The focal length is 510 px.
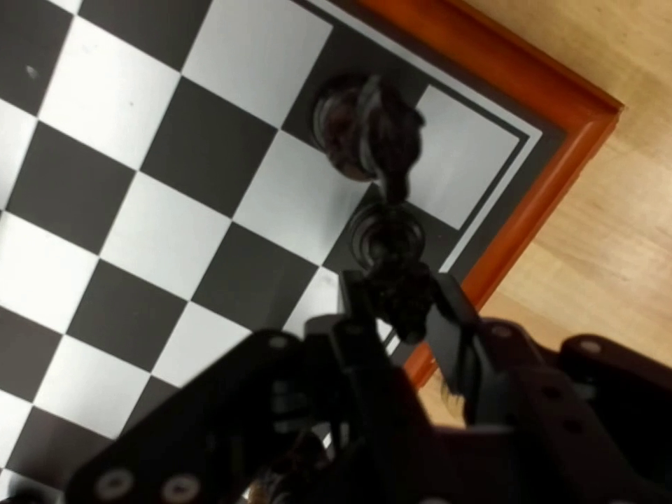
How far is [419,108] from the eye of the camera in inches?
7.42

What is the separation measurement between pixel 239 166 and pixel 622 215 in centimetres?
16.1

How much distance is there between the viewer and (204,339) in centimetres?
21.3

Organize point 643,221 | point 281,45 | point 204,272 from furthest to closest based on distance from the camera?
point 643,221 → point 204,272 → point 281,45

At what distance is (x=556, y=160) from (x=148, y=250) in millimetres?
160

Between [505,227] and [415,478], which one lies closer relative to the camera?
[415,478]

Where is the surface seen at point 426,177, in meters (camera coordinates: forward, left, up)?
(0.196, -0.034, 0.028)

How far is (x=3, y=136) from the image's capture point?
0.183 metres

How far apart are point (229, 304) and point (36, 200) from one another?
0.084 m

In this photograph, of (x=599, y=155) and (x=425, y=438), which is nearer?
(x=425, y=438)

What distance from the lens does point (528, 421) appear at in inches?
3.73

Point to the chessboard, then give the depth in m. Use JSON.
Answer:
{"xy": [250, 161], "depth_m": 0.191}

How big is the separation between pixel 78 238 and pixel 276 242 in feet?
0.256

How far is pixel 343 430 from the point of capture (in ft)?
0.333

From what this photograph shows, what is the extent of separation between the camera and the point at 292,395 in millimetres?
116

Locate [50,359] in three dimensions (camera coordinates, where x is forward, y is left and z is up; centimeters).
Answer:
(21.3, 12.2, -4.6)

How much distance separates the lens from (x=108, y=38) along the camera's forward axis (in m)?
0.175

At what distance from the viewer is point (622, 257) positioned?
23.0 centimetres
